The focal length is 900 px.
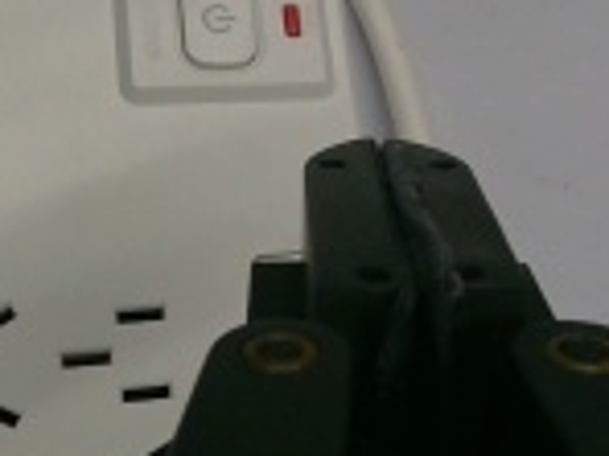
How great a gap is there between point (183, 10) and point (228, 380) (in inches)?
4.15

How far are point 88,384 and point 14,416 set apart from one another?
0.48 inches

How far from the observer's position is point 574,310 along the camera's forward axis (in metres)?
0.19

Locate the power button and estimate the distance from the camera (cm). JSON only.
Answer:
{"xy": [216, 26], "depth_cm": 16.2}

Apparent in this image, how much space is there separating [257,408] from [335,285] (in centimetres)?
1.8

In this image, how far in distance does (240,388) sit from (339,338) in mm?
10

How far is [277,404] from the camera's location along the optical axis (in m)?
0.07

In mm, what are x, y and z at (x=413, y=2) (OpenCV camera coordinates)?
(25, -51, 201)

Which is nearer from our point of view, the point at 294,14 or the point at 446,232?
the point at 446,232

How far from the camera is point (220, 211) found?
155 mm

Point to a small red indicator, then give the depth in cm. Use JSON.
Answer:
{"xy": [290, 22], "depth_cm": 16.6}

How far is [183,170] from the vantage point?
0.512ft

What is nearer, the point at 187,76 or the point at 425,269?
the point at 425,269

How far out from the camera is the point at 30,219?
149 mm

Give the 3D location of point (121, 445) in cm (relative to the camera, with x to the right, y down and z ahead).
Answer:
(-2.9, 3.4, 14.2)

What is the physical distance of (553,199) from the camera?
0.20 m

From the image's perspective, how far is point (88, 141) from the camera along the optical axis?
15.4 cm

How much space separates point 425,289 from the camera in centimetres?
8.4

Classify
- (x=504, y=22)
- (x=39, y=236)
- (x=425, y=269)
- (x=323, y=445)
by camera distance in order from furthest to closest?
1. (x=504, y=22)
2. (x=39, y=236)
3. (x=425, y=269)
4. (x=323, y=445)
